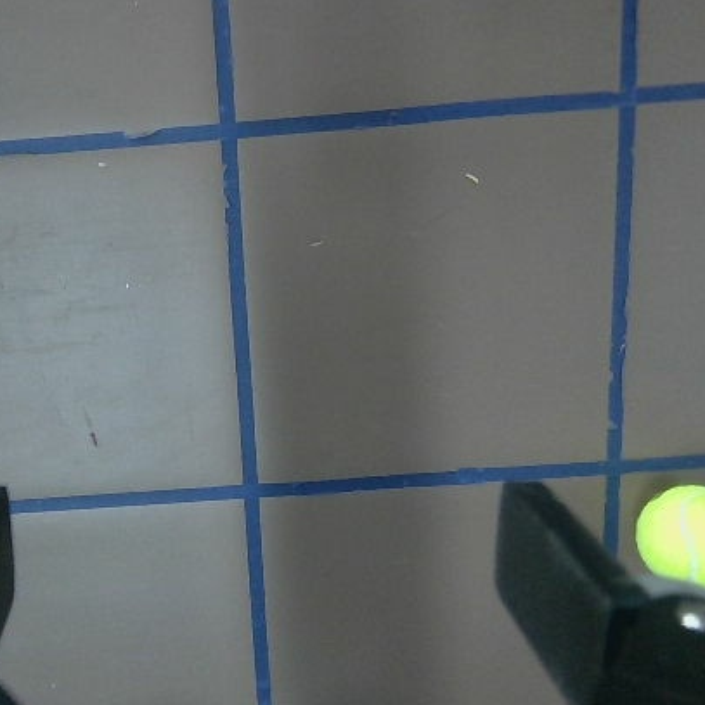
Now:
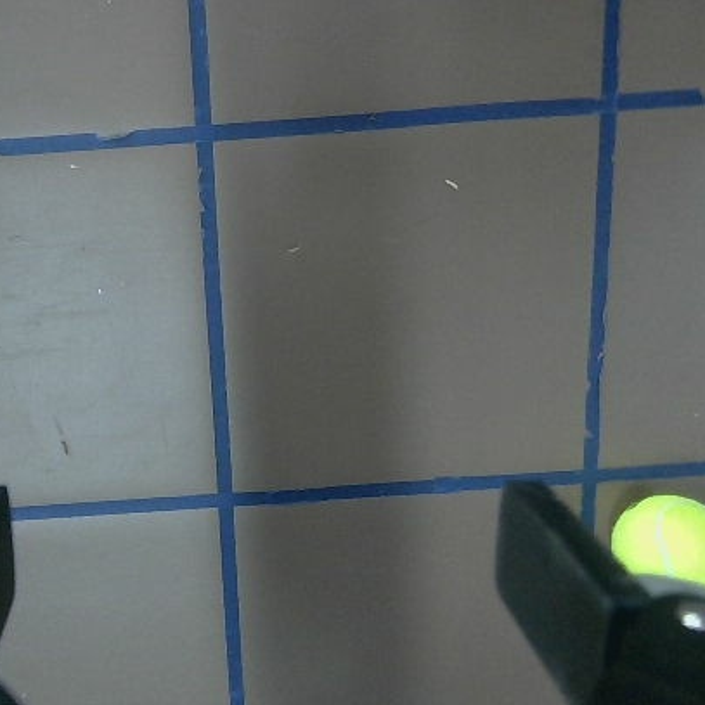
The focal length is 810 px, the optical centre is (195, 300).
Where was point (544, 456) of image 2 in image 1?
[567, 447]
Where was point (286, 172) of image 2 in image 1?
[309, 168]
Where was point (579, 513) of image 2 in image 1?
[596, 507]
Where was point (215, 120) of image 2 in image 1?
[239, 118]
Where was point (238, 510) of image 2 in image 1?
[263, 501]
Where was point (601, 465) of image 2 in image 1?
[625, 456]
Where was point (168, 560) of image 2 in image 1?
[195, 551]
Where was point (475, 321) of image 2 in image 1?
[497, 313]
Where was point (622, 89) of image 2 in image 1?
[641, 82]
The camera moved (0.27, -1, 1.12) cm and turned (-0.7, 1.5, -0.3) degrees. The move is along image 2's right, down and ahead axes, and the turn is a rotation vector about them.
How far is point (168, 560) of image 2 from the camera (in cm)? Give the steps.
In image 1: (195, 551)
Lens distortion: small
Without the rotation = (195, 551) rotated by (0.7, -1.5, 0.3) degrees = (173, 540)
Shift in y = 540 - 560 = -20 px
Pixels from centre = 540 - 300 = 240 px
Depth = (focal length * move down - pixels from centre * move ahead) / shift = (810 * (-1) - 240 * 1.12) / (-20) = (-810 - 268.8) / (-20) = -1078.8 / (-20) = 53.9 cm
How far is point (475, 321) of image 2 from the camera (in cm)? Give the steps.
In image 1: (497, 313)
Lens distortion: small
Without the rotation = (497, 313) rotated by (0.7, -1.5, 0.3) degrees = (473, 305)
Shift in y = 305 - 321 = -16 px
Pixels from centre = 305 - 300 = 5 px
Depth = (focal length * move down - pixels from centre * move ahead) / shift = (810 * (-1) - 5 * 1.12) / (-16) = (-810 - 5.6) / (-16) = -815.6 / (-16) = 51.0 cm
